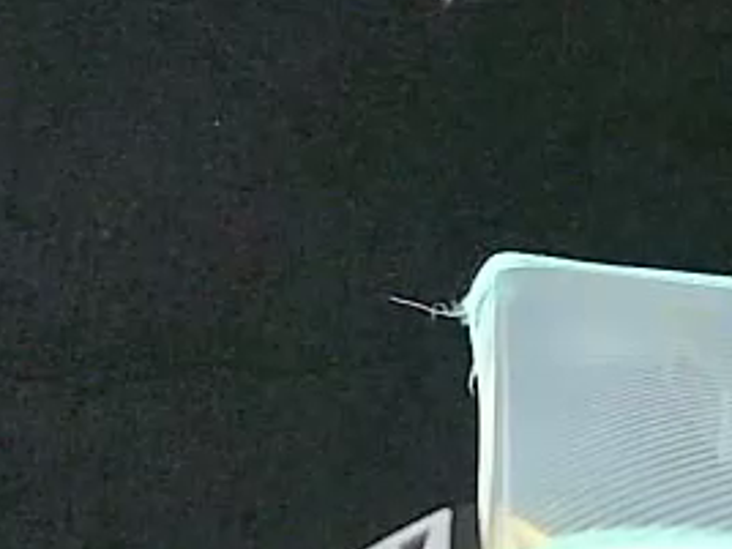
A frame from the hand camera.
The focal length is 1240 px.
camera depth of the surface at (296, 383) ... 291 millimetres
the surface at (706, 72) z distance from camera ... 317 millimetres
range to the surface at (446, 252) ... 301 millimetres
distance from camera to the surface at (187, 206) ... 308 millimetres
